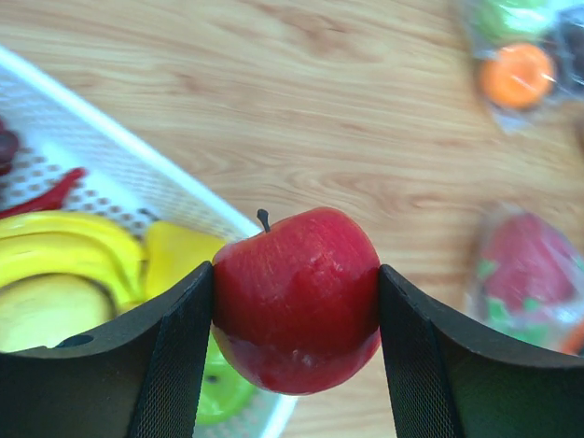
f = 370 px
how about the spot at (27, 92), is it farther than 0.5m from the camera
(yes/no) No.
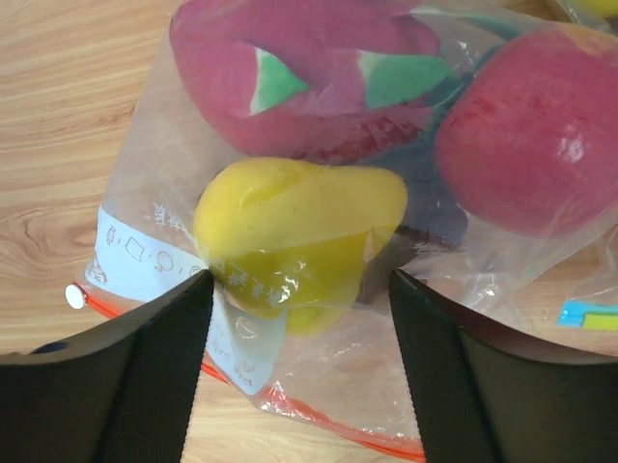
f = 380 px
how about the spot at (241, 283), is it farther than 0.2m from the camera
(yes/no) No.
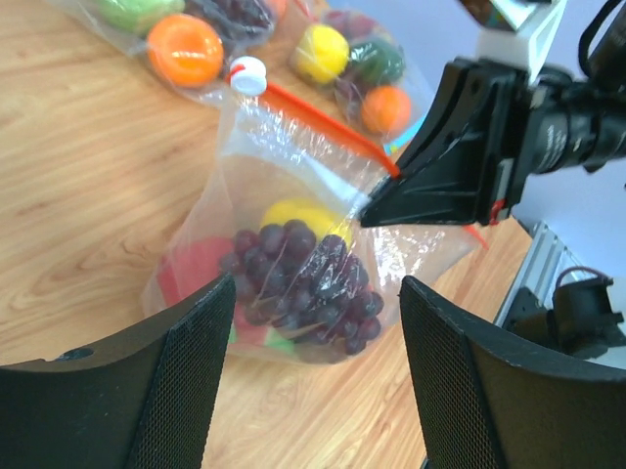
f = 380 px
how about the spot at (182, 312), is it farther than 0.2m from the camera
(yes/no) No.
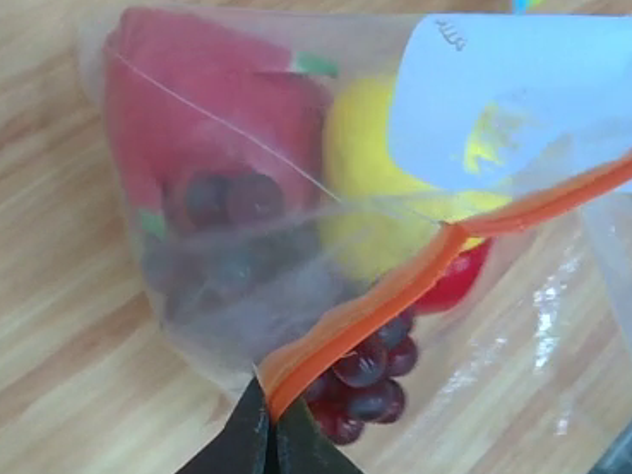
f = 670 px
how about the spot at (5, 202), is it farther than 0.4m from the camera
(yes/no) No.
